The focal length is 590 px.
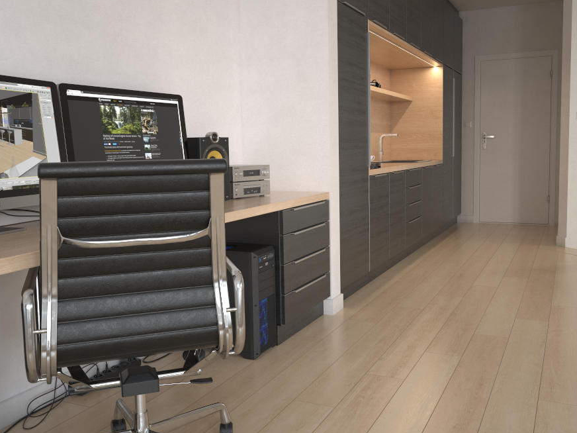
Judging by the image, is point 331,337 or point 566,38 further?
point 566,38

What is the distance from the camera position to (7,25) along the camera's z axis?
2179 mm

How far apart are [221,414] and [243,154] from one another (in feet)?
6.54

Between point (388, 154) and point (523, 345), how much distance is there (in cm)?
394

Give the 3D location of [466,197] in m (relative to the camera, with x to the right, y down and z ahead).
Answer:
(2.33, -0.25, 7.60)

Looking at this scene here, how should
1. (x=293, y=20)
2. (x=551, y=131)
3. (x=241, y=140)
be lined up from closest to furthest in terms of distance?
(x=293, y=20), (x=241, y=140), (x=551, y=131)

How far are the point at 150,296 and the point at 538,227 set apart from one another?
6387 millimetres

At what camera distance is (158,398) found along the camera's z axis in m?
2.44

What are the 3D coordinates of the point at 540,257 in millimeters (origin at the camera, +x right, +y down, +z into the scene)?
(2242, 368, 5188)

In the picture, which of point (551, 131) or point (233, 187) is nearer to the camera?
point (233, 187)

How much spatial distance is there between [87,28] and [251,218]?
118cm

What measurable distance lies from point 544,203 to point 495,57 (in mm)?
1920

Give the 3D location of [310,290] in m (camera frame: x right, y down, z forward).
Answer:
(0.12, 0.41, 3.30)

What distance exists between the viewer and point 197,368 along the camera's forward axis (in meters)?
1.86

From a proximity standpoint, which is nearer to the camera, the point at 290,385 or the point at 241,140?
the point at 290,385

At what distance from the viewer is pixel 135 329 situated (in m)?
1.63

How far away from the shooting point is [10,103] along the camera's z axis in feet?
6.75

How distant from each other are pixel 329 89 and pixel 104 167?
2199mm

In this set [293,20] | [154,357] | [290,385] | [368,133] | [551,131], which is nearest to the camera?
[290,385]

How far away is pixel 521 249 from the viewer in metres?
5.59

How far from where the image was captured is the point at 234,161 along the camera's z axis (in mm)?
3655

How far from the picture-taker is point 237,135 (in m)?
3.67

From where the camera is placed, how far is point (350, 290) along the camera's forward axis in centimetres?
403
